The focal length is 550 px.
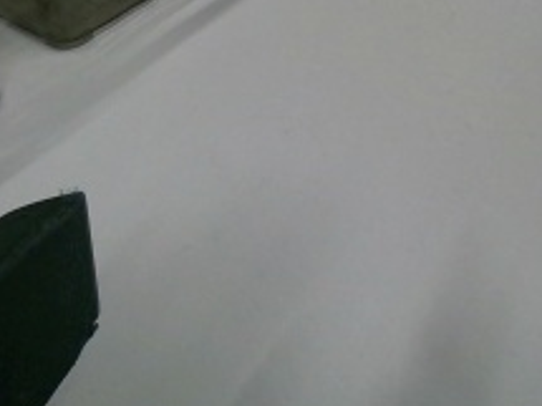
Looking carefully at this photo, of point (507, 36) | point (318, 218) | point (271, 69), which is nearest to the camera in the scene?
point (318, 218)

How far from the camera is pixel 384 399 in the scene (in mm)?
136

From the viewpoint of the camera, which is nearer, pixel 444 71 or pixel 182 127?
pixel 182 127

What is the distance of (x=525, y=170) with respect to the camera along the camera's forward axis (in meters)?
0.188

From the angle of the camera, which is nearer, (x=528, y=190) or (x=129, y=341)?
(x=129, y=341)

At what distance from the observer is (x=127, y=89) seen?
0.209 meters

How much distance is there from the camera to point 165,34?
0.764ft

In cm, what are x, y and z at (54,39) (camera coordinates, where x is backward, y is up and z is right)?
(-21.8, 6.5, -8.5)

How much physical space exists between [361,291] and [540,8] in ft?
0.636

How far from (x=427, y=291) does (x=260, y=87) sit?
0.103 meters

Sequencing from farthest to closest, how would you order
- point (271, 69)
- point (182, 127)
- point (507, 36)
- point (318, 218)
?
point (507, 36) > point (271, 69) > point (182, 127) > point (318, 218)

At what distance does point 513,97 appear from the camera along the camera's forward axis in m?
0.214

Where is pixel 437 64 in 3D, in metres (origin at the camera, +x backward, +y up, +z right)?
(-0.226, 0.059, 0.071)

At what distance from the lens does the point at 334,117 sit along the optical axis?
203 mm

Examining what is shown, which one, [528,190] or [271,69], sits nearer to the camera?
[528,190]

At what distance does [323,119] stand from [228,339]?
0.092 meters

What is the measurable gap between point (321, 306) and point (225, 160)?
6.3 cm

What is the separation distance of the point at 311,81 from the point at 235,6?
0.063 metres

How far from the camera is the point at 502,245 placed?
0.167 metres

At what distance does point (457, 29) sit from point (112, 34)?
0.504 feet

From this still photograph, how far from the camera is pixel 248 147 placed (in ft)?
0.629

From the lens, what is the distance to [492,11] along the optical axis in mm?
255

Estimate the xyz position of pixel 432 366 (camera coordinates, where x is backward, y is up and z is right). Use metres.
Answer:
(-0.142, -0.043, 0.042)
